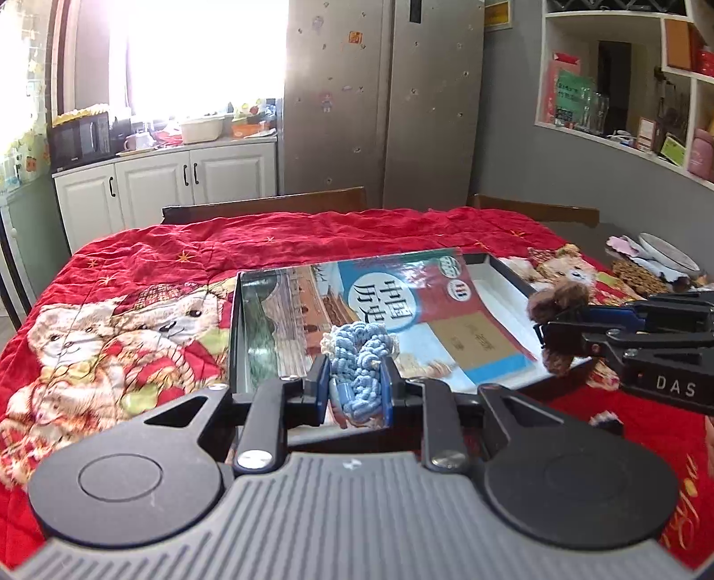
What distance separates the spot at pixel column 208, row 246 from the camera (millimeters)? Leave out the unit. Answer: 458
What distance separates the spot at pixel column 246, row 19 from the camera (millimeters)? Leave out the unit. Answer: 1476
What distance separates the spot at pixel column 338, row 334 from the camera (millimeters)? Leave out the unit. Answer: 165
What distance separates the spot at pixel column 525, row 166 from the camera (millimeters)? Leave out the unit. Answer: 1225
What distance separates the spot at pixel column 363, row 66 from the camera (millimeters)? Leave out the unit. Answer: 1144
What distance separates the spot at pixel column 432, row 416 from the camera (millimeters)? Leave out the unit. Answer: 80
